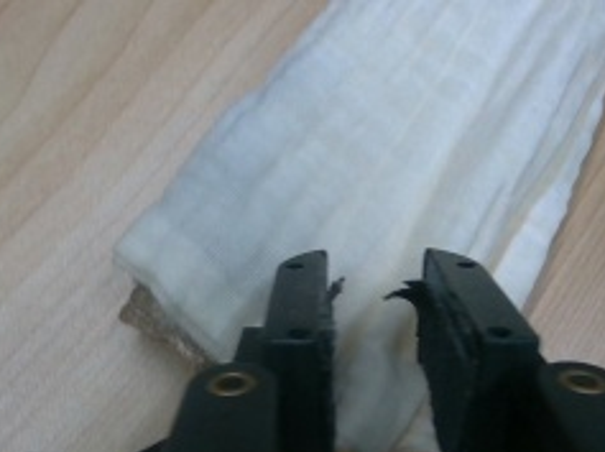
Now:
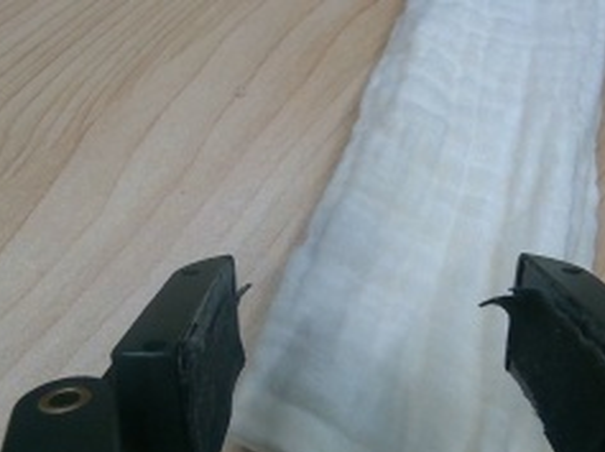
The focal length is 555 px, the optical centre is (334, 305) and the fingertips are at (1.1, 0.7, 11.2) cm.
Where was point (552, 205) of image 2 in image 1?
[534, 101]
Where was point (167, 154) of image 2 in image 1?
[95, 37]
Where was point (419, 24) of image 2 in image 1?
out of view
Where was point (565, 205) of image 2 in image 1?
[549, 104]
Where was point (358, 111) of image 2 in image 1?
out of view
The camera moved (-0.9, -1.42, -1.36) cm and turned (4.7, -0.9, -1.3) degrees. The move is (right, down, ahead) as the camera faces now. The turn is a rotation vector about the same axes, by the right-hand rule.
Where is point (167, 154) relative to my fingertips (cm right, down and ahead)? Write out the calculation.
Match in image 1: (95, 37)
Lens distortion: small
Corrected for the turn = (95, 37) rotated by (-4.7, 0.9, 1.3) degrees = (119, 88)
Parallax in y = 88 - 154 = -66 px
Pixels from centre = 88 - 305 = -217 px
Depth = (focal length * move down - pixels from centre * move ahead) / parallax = (555 * (-1.42) - (-217) * (-1.36)) / (-66) = (-788.1 - 295.12) / (-66) = -1083.22 / (-66) = 16.4 cm
Right of the camera = (x - centre x) * depth / focal length = (167 - 334) * 16.4 / 555 = -4.9 cm
Down from the camera = (y - centre y) * depth / focal length = (154 - 305) * 16.4 / 555 = -4.5 cm
From the fingertips = (right, down, depth) - fingertips = (-4.9, -4.5, 16.4) - (1.1, 0.7, 11.2) = (-6.0, -5.2, 5.2) cm
Between the fingers? no
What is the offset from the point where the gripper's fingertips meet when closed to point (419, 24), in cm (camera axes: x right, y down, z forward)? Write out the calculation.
Match in image 1: out of view, so can't triangulate
Depth: about 18.3 cm
Right of the camera = (x - centre x) * depth / focal length = (419 - 334) * 18.3 / 555 = 2.8 cm
Down from the camera = (y - centre y) * depth / focal length = (24 - 305) * 18.3 / 555 = -9.3 cm
From the fingertips = (right, down, depth) - fingertips = (2.8, -9.3, 18.3) - (1.1, 0.7, 11.2) = (1.7, -10.0, 7.1) cm
Between the fingers? no
